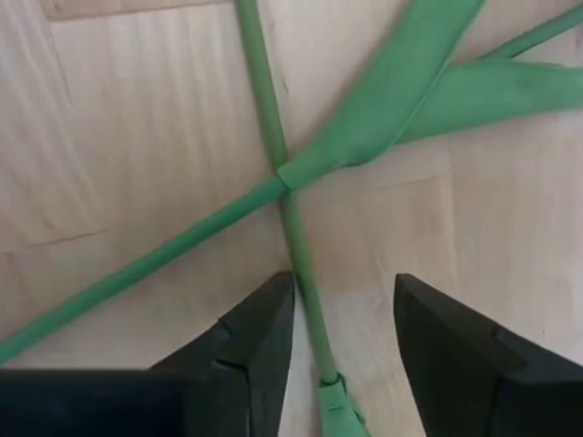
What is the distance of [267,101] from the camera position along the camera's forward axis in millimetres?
95

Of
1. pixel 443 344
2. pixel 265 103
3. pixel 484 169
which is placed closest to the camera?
pixel 443 344

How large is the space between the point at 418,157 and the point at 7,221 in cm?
10.1

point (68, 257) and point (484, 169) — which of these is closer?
point (68, 257)

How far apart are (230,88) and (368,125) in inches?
1.37

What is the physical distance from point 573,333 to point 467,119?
0.315ft

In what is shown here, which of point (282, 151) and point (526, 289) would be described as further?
point (526, 289)

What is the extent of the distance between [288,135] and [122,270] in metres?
0.05

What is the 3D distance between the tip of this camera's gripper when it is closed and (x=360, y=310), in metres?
0.01

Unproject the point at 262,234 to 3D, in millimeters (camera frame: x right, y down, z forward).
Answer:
(-7, 4, 103)

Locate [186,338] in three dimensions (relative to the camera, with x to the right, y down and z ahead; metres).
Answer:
(-0.027, 0.031, 0.103)

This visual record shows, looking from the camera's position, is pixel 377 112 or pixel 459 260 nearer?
pixel 377 112

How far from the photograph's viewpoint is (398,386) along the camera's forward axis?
4.87 inches

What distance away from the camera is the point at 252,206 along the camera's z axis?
99mm

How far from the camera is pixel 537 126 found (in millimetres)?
117

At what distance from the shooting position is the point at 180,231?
9.7 centimetres

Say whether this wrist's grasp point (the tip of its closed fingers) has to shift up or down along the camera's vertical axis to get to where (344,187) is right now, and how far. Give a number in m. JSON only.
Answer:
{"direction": "up", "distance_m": 0.027}

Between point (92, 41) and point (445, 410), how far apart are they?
0.341 feet

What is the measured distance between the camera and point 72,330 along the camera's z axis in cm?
9.6

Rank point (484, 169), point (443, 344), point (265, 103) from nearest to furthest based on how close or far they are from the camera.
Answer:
point (443, 344) < point (265, 103) < point (484, 169)

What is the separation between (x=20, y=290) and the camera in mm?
91

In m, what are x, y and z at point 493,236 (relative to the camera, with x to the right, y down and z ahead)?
(0.064, 0.006, 0.121)

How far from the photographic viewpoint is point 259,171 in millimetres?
99

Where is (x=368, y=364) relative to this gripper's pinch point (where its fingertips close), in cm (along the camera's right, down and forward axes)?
(0.8, 2.6, 1.0)

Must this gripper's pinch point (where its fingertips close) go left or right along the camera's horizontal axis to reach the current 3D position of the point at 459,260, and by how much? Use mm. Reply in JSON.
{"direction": "right", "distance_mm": 37}

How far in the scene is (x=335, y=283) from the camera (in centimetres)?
11.1
